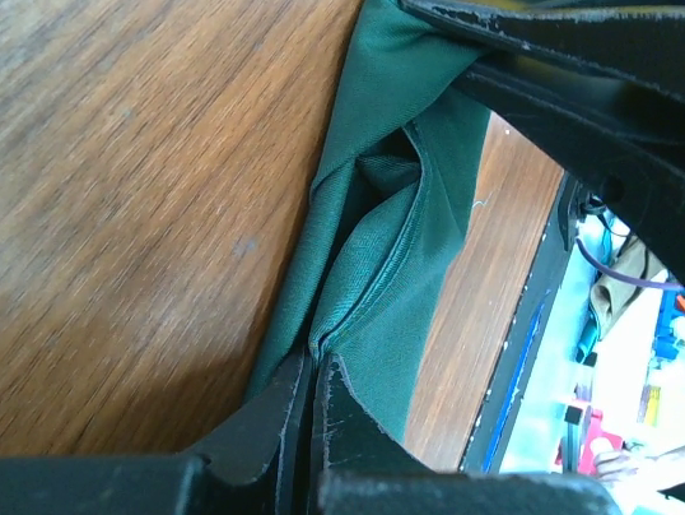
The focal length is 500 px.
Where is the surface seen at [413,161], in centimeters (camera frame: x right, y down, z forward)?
(2.2, -3.0, 15.8)

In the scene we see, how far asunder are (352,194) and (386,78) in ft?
0.12

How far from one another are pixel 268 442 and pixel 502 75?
114 mm

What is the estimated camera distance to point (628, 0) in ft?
0.43

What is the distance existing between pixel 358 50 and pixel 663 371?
291.8 cm

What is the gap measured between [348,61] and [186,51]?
0.06 meters

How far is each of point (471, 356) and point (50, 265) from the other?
0.28 metres

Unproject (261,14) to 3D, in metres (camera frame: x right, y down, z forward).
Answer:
(-0.019, -0.057, 0.120)

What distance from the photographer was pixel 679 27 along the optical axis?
104 mm

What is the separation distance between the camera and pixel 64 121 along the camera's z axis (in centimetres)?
8.5

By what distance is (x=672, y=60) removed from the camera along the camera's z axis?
105mm

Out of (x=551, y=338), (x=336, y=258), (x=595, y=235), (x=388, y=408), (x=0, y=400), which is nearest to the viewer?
(x=0, y=400)

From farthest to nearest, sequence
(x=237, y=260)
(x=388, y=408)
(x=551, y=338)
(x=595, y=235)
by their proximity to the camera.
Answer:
1. (x=595, y=235)
2. (x=551, y=338)
3. (x=388, y=408)
4. (x=237, y=260)

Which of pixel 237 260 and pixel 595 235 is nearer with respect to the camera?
pixel 237 260

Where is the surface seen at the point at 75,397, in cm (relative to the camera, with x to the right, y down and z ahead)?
(-5.2, 2.7, 9.4)

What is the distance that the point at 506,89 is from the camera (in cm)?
13.8

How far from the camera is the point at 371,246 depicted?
0.484 ft

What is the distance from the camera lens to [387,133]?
14.7cm

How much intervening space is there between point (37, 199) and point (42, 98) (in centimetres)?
1.6

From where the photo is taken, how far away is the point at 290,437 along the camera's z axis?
84 mm

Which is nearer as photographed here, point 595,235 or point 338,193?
point 338,193

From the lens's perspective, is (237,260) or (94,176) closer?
(94,176)

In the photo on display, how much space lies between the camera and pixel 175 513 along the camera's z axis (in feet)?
0.10
